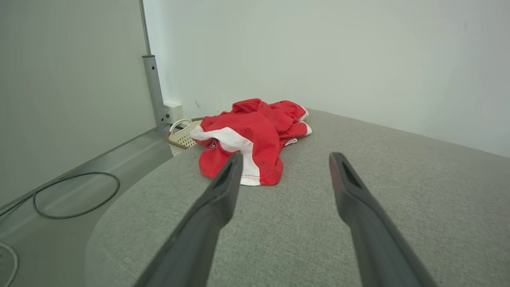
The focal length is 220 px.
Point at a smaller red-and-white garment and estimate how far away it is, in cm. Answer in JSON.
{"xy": [247, 135], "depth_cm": 30.5}
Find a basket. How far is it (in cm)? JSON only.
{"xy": [183, 133], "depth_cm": 84.7}
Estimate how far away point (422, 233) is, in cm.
22.9
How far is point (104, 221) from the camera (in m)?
0.26
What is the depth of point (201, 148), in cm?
36.5
